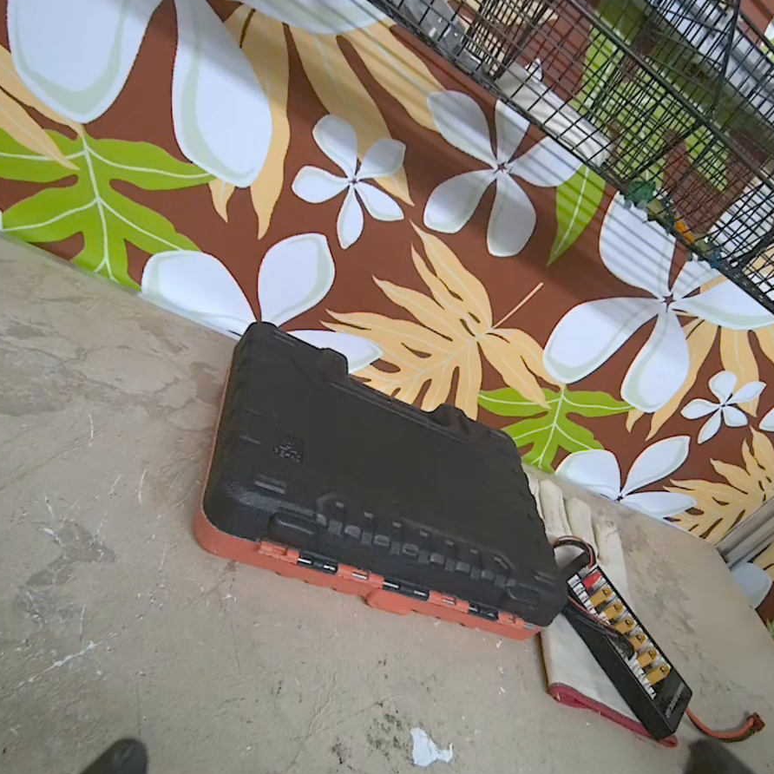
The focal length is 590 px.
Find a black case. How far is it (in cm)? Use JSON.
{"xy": [353, 478], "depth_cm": 38.4}
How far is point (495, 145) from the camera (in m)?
0.495
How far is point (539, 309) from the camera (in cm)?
59.7
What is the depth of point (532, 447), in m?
0.706
